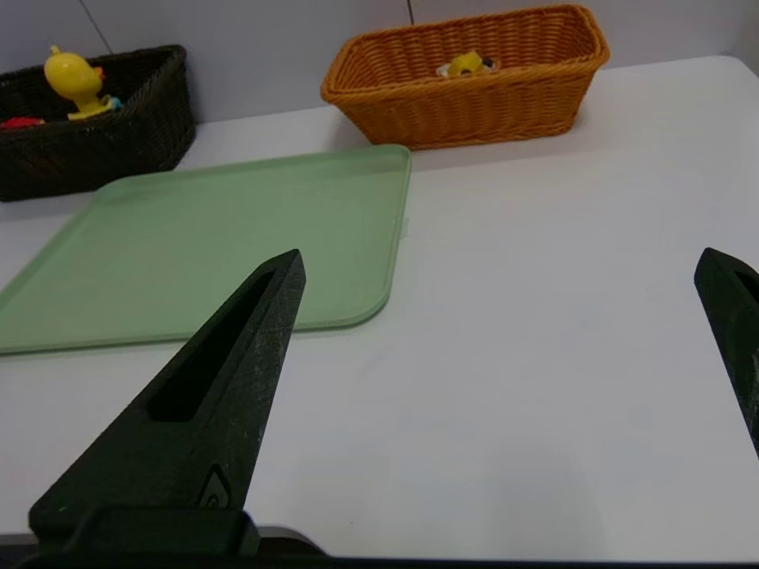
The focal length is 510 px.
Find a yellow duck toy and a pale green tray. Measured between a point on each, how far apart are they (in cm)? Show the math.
Yellow duck toy: at (74, 79), depth ≈ 60.7 cm
Pale green tray: at (182, 238), depth ≈ 50.8 cm
Gap across the image ≈ 27.1 cm
Depth gap = 60.7 − 50.8 = 9.9 cm
Straight-line distance = √(gap across the image² + depth gap²) = √(27.1² + 9.9²) = 28.9 cm
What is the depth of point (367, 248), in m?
0.45
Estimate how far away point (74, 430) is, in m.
0.36
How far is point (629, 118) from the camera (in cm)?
55.3
